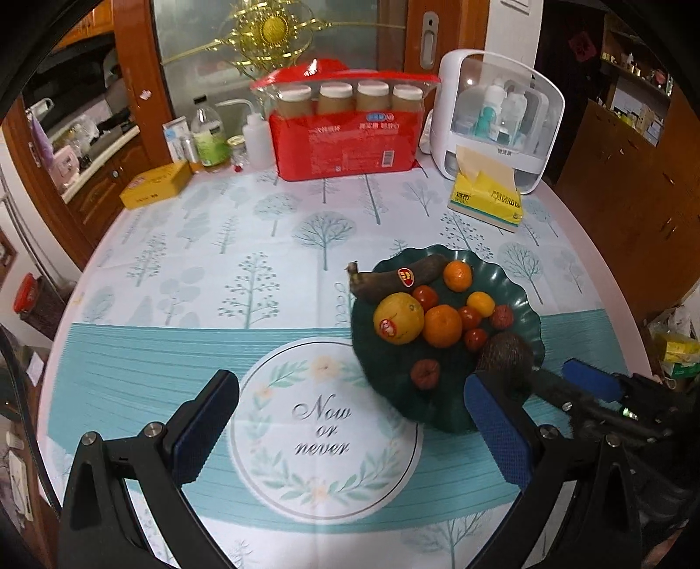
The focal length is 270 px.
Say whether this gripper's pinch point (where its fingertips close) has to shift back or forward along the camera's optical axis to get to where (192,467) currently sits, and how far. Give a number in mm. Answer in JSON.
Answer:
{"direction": "back", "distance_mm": 66}

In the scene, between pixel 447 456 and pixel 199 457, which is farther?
pixel 447 456

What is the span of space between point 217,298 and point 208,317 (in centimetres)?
3.2

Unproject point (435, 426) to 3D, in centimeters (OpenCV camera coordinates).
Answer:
(8.2, 12.2, 22.2)

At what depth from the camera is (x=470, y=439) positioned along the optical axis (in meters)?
0.234

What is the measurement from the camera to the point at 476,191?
397 mm

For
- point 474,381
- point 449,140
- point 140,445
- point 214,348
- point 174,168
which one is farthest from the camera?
point 174,168

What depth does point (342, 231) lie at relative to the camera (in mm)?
408

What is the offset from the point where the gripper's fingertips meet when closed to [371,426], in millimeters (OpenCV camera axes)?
(23, 96, 117)

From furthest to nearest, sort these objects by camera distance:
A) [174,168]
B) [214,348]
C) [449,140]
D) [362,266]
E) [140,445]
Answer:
1. [174,168]
2. [449,140]
3. [362,266]
4. [214,348]
5. [140,445]

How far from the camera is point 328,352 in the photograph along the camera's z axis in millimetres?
295

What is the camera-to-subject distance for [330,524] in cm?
18.8

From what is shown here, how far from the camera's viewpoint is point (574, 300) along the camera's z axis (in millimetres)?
331

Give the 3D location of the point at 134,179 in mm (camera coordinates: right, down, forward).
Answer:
(-563, -308, 491)

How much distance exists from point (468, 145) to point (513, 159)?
0.340 feet

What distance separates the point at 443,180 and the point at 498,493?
1.799 feet

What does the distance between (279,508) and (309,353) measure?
0.571 feet

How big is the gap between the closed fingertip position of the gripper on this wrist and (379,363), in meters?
0.147

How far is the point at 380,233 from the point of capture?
0.405 metres

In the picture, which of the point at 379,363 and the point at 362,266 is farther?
the point at 362,266

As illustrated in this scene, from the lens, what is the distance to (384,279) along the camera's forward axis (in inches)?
11.38

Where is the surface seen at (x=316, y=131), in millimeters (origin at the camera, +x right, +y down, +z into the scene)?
(-55, -283, 396)

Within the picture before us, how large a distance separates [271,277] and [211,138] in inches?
15.78

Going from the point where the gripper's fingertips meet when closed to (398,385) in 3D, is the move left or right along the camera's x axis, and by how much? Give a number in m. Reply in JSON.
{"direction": "right", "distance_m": 0.051}

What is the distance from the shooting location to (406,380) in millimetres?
266

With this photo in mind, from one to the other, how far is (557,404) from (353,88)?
1.645 ft

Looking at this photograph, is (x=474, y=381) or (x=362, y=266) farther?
(x=362, y=266)
